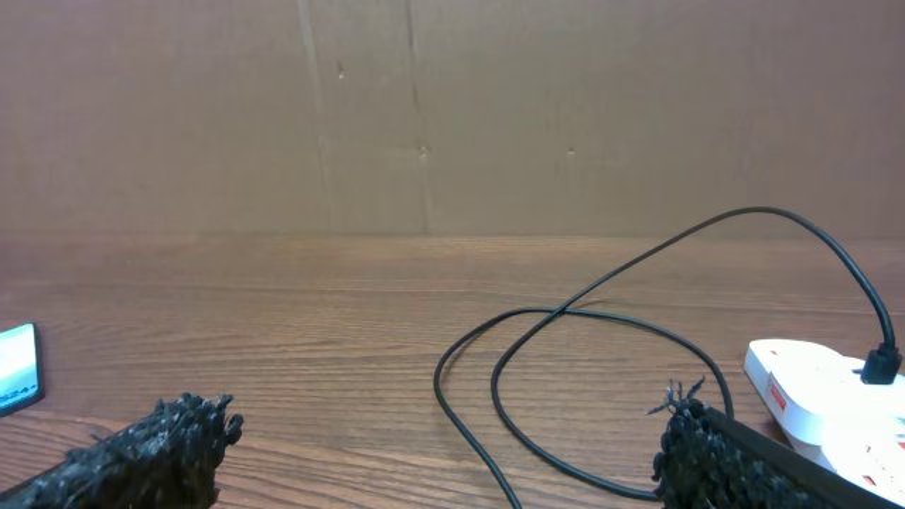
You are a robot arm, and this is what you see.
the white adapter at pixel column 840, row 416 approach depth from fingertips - 5 inches
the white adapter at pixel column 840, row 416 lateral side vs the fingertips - right
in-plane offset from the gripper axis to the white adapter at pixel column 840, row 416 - right by 9 inches, down by 5 inches
